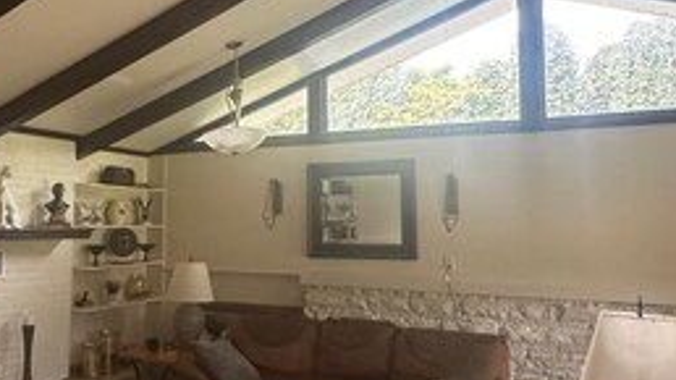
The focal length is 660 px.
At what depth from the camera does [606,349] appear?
246cm

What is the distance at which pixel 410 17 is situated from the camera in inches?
216

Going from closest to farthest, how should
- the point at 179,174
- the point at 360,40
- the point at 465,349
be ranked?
the point at 465,349
the point at 360,40
the point at 179,174

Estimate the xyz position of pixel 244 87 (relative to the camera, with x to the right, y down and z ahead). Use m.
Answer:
(-0.87, -0.91, 5.77)

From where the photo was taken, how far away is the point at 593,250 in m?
5.00

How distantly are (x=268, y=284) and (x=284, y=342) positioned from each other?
3.34 ft

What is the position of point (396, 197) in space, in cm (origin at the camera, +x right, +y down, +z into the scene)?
(45, 6, 561)

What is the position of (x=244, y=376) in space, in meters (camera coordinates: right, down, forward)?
(-0.74, 1.39, 4.94)

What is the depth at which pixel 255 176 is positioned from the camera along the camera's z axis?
20.4ft

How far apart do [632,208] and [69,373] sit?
186 inches

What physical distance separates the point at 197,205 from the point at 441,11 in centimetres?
296

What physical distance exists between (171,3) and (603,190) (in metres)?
3.29

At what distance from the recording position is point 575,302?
16.4 feet

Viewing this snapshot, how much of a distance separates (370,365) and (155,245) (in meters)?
2.86

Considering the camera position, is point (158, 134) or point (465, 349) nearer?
point (465, 349)

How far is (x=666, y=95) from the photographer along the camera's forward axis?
15.9 ft

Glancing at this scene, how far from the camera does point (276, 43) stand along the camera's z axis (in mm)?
5137

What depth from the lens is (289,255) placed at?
6.04 m

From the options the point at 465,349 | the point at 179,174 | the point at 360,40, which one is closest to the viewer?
the point at 465,349

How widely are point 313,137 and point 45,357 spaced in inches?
118

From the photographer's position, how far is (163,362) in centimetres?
523

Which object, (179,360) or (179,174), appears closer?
(179,360)

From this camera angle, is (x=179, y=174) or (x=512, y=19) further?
(x=179, y=174)
